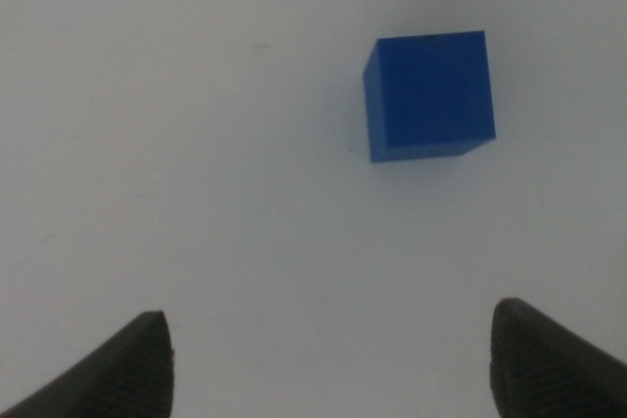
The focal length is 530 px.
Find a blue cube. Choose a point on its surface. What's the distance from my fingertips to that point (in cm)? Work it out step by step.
Where the fingertips would meet: at (336, 346), depth ≈ 11.9 cm
Blue cube: at (426, 74), depth ≈ 24.1 cm
Forward = object depth − fingertip depth = 24.1 − 11.9 = 12.2 cm
Right of the fingertips ≈ 4.5 cm
Down from the fingertips ≈ -9.3 cm
Total distance = √(forward² + right² + down²) = √(12.2² + 4.5² + (-9.3)²) = 16.0 cm
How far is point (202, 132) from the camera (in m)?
0.284
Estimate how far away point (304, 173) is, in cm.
28.7
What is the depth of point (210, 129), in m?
0.285
